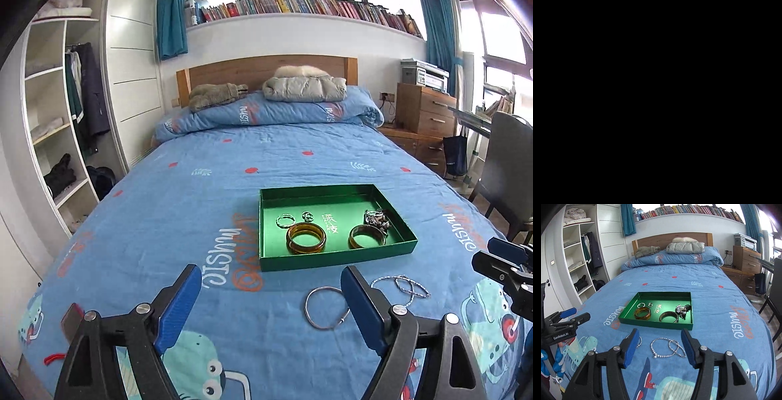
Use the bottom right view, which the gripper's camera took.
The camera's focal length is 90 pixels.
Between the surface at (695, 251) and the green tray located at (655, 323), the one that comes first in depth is the green tray located at (655, 323).
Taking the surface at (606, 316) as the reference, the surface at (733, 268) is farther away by 68.7 centimeters.
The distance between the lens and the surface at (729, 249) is 114.9 centimeters.
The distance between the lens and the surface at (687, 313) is 38.3 centimeters.
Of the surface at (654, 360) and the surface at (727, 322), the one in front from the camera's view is the surface at (654, 360).
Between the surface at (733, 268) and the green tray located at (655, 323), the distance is 167.2 centimeters.
